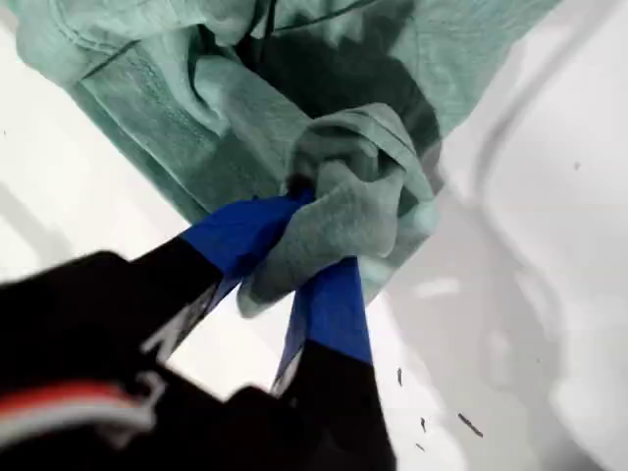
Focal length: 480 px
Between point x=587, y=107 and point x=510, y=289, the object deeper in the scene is point x=510, y=289.
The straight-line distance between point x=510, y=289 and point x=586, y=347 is 1.5 inches.
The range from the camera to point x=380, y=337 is 9.5 inches.
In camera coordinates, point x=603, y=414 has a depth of 8.3 inches.
